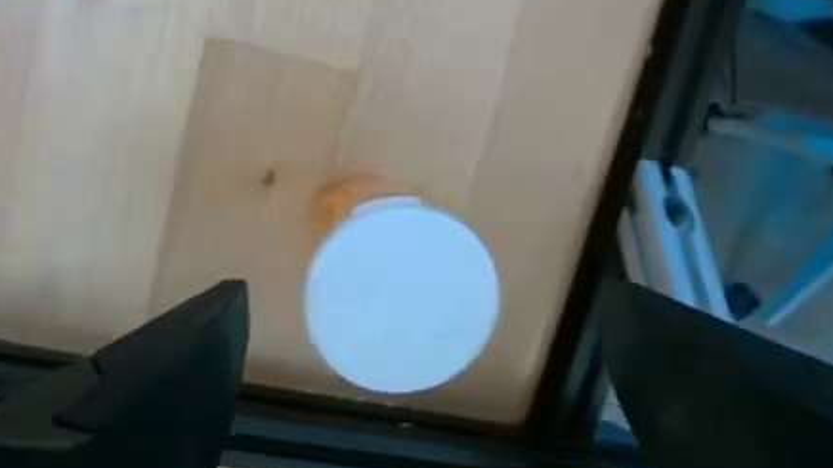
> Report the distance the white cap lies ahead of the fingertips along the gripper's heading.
3.2 centimetres
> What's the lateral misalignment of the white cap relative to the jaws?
left 0.1 centimetres
